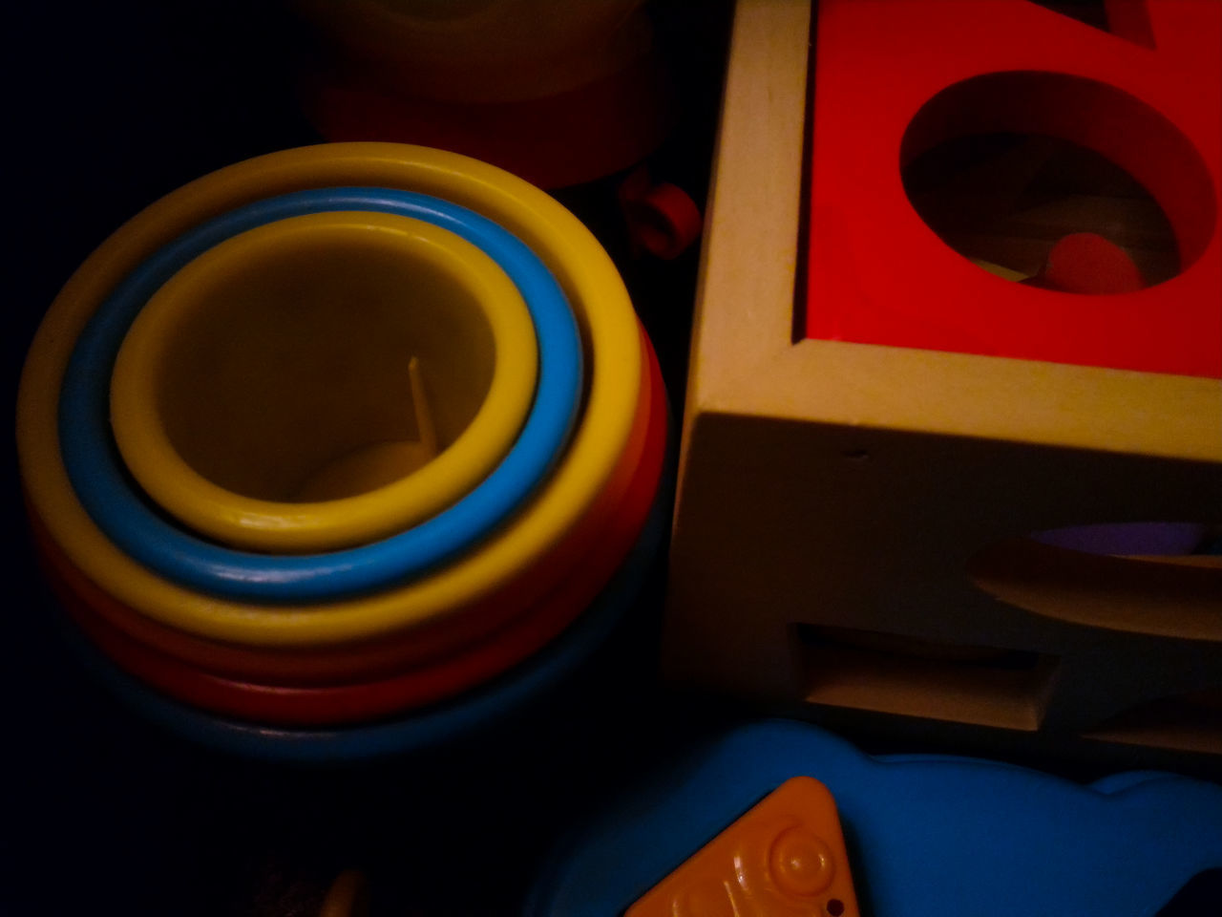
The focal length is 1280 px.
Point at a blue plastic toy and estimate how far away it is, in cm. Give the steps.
Position in the image: (349, 563)
Edge pixels: (71, 479), (580, 361)
Apparent size = √((580 - 71)² + (479 - 361)²) = 522 px
Physical size ≈ 7.3 cm
Distance from the camera = focal length × physical size / apparent size = 1280 × 7.3 / 522 = 17.9 cm
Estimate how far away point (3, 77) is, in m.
0.192
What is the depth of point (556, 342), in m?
0.187
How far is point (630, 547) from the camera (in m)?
0.191
